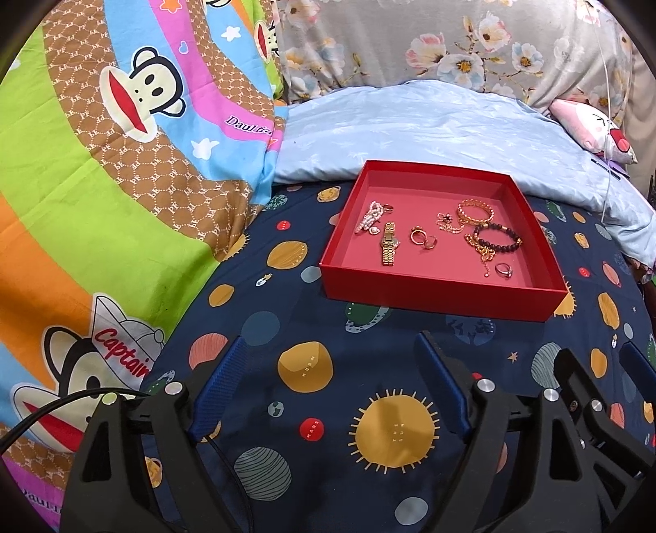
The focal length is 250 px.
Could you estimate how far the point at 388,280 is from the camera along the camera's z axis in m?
0.21

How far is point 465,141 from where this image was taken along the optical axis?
44.0 centimetres

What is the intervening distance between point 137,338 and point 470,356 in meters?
0.33

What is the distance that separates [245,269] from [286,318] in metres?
0.10

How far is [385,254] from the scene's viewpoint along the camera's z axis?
281mm

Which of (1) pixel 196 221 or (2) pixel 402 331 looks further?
(1) pixel 196 221

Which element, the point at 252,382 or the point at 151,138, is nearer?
the point at 252,382

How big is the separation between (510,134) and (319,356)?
2.457ft

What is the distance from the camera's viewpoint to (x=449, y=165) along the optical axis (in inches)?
14.30

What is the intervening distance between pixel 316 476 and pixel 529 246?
12.91 inches

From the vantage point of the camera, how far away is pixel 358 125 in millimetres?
536

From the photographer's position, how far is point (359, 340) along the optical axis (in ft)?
0.70

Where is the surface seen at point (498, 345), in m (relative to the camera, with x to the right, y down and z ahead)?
(0.154, 0.071, 0.183)

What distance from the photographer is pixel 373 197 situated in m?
0.37

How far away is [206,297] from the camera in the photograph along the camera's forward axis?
0.28 metres

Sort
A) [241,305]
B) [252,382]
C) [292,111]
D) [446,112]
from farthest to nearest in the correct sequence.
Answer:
1. [292,111]
2. [446,112]
3. [241,305]
4. [252,382]

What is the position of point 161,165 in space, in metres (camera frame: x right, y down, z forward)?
(-0.254, -0.154, 0.302)
